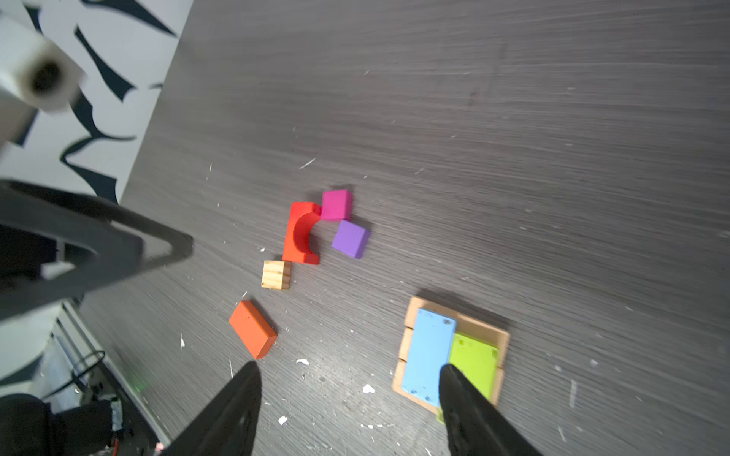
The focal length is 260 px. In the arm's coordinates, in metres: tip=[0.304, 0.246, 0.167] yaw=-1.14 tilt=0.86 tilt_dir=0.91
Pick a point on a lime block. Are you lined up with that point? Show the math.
Lime block: pixel (472, 361)
Spot straight below the gripper: (421, 337)
Gap right in the picture ≈ 0.034 m
Gap up in the picture ≈ -0.014 m
Picture right, in the arm's axes = (cos(yaw), sin(yaw)) = (cos(-1.14), sin(-1.14)) = (0.418, -0.909)
Picture up, in the arm's axes = (-sin(yaw), cos(yaw)) = (0.909, 0.418)
Move = gap right · picture right + gap up · picture up = 0.034 · (0.418, -0.909) + (-0.014) · (0.909, 0.418) = (0.001, -0.037) m
New position = tip + move = (0.304, 0.246) + (0.001, -0.037) = (0.305, 0.209) m
Length of the move = √(0.001² + (-0.037)²) = 0.037 m
Lined up (within 0.02 m)? 0.037 ≥ 0.02, so no
